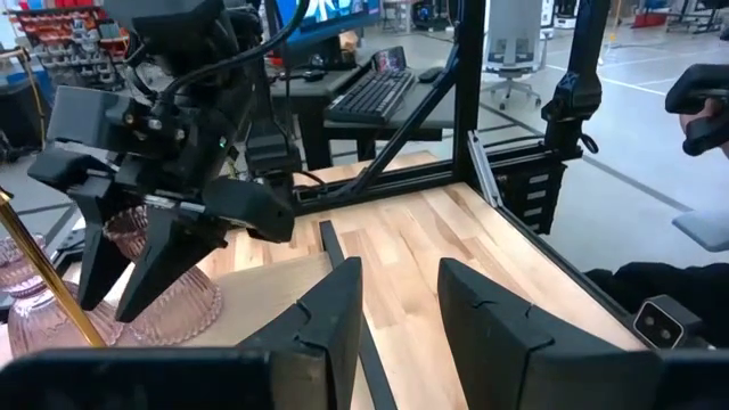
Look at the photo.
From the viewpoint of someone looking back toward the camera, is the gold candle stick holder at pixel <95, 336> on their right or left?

right

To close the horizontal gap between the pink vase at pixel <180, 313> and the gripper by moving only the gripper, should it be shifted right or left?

left

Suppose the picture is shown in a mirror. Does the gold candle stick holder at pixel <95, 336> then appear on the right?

yes

